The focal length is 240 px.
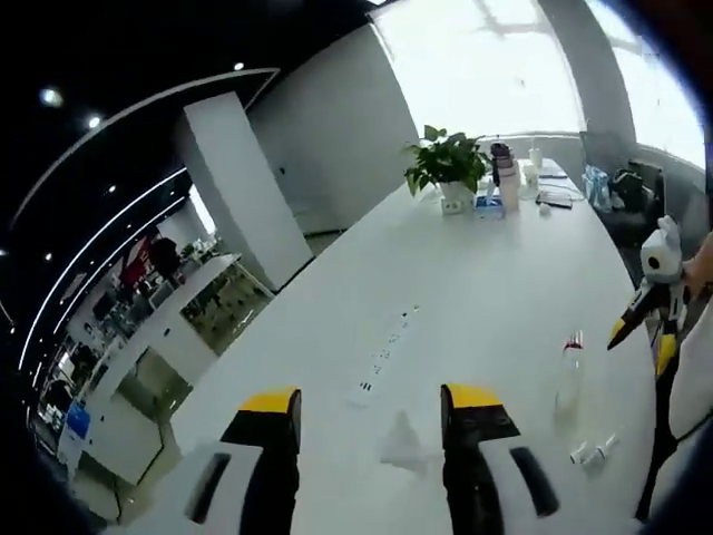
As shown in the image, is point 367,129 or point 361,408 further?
point 367,129

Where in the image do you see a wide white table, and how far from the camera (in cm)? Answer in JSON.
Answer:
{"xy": [479, 290], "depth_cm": 52.0}

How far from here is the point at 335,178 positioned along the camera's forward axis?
276.2 cm

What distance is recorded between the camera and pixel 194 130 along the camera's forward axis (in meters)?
1.504

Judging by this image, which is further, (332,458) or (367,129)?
(367,129)

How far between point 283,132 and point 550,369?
11.547 ft

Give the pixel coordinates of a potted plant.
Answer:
(446,167)

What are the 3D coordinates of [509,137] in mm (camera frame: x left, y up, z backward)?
(-1250, 1272, -1486)

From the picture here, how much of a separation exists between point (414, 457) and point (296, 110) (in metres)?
3.337

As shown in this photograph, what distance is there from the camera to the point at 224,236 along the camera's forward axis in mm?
2480

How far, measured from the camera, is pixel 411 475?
26.4 centimetres

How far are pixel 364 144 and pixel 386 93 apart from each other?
0.659 m

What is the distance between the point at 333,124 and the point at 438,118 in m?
1.211

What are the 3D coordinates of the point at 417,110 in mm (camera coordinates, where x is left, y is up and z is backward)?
(-494, 1693, -1827)

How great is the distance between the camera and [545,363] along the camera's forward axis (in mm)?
310

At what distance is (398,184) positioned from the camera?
2439mm

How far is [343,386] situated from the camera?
45.6 centimetres

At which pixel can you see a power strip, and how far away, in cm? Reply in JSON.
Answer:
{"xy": [384, 357], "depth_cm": 48.1}

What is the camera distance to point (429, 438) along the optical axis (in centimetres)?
30.6
